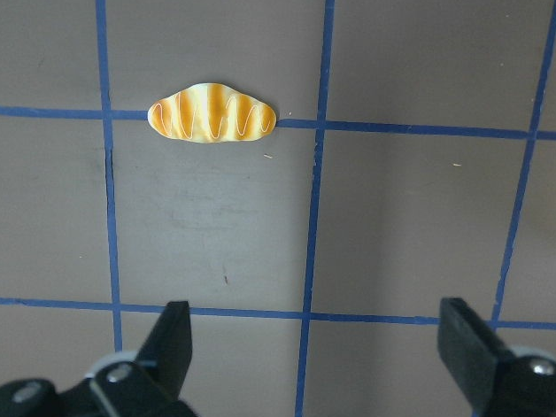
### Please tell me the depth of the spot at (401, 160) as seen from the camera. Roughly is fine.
475 millimetres

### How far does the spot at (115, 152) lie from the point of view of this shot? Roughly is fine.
478 millimetres

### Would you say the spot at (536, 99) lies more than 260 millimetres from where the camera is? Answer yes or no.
yes

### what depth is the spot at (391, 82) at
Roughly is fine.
452 millimetres

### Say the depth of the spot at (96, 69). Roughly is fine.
454 millimetres

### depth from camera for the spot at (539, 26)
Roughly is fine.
433 millimetres

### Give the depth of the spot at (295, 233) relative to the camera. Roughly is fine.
500 millimetres

